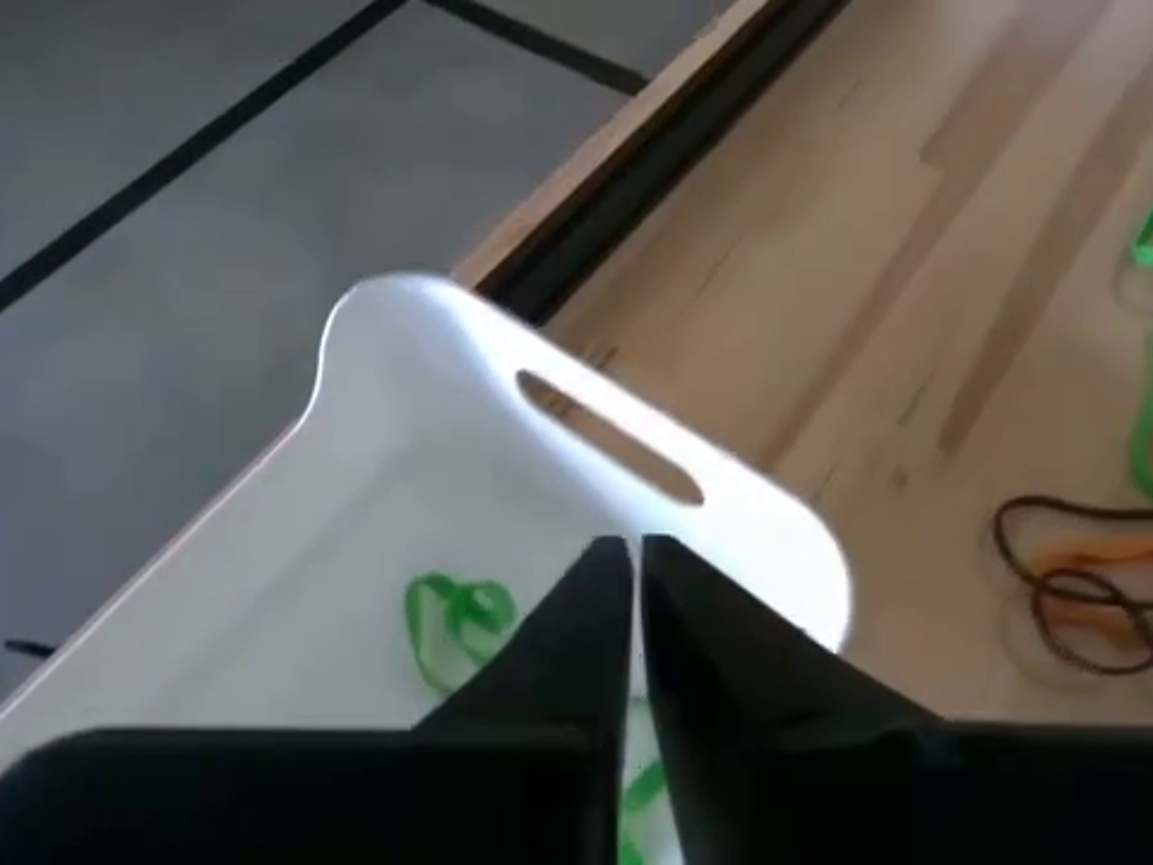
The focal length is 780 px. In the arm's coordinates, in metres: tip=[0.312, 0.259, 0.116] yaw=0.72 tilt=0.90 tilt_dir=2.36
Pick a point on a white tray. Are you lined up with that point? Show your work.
White tray: pixel (515, 395)
Going straight down, the gripper lands at: (649, 738)
Offset right in the picture ≈ -0.030 m
Offset up in the picture ≈ 0.073 m
Picture right, in the arm's axes = (cos(yaw), sin(yaw)) = (cos(0.72), sin(0.72)) = (0.752, 0.659)
Picture up, in the arm's axes = (-sin(yaw), cos(yaw)) = (-0.659, 0.752)
Move = offset right · picture right + offset up · picture up = -0.030 · (0.752, 0.659) + 0.073 · (-0.659, 0.752) = (-0.071, 0.035) m
New position = tip + move = (0.312, 0.259) + (-0.071, 0.035) = (0.241, 0.294) m
Distance to move = √((-0.071)² + 0.035²) = 0.079 m
Lined up (within 0.02 m)? 0.079 ≥ 0.02, so no
